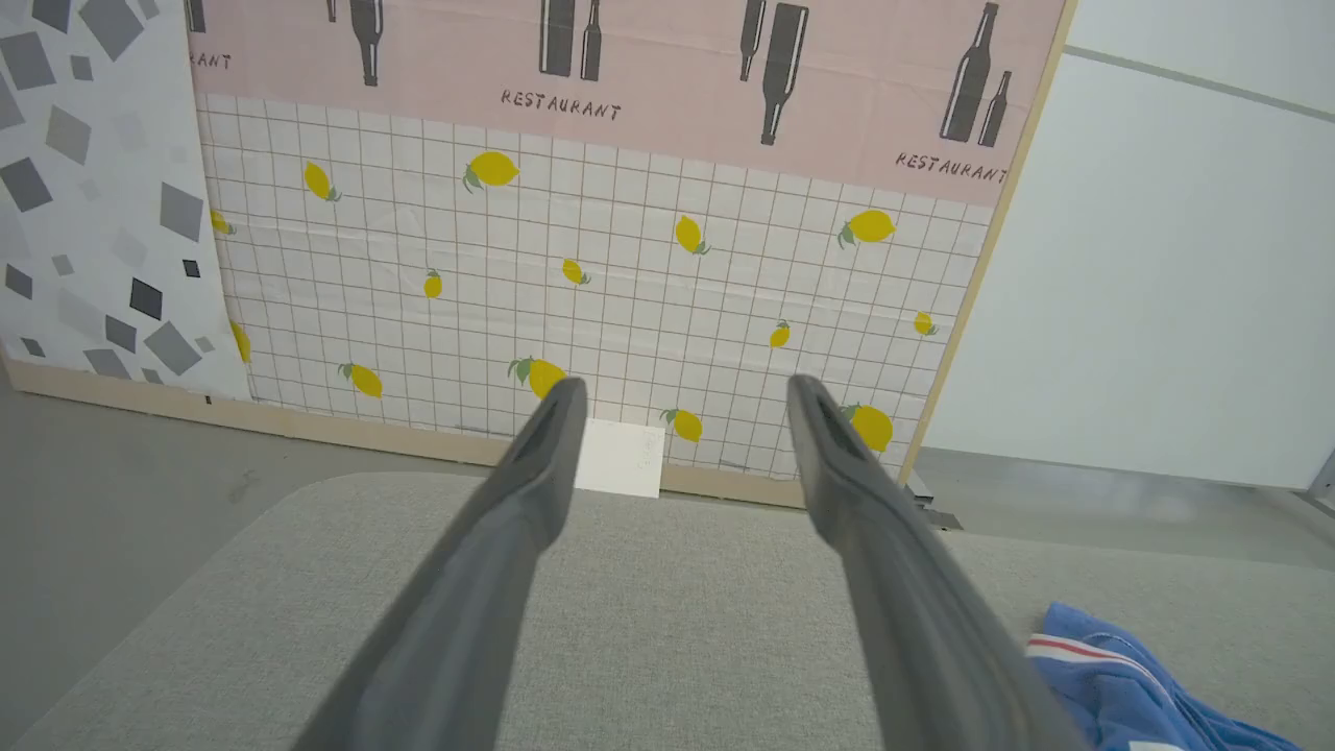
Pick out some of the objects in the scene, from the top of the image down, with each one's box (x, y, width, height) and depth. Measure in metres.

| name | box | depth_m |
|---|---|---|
| white panel | [926, 56, 409, 432] | 1.013 |
| white panel | [575, 418, 90, 80] | 0.842 |
| blue cloth | [1026, 603, 271, 148] | 0.238 |

